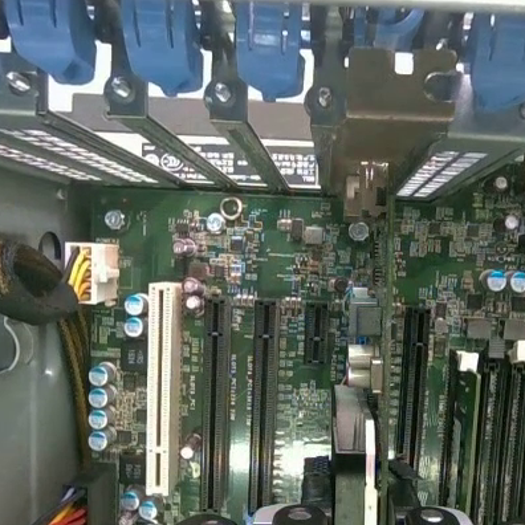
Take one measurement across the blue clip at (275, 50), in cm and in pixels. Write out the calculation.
Actual size ~ 1.1 cm
Edge pixels: (236, 52), (299, 49)
Size in the image = sqrt((299 - 236)**2 + (52 - 49)**2) = 63 px
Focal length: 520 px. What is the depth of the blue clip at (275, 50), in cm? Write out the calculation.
Depth = focal length * actual size / size in the image = 520 * 1.1 / 63 = 9.1 cm
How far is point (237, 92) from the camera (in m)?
0.102
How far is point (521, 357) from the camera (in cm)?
19.8
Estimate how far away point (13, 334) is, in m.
0.172
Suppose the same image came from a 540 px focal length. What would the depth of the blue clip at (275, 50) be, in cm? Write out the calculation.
Depth = focal length * actual size / size in the image = 540 * 1.1 / 63 = 9.4 cm
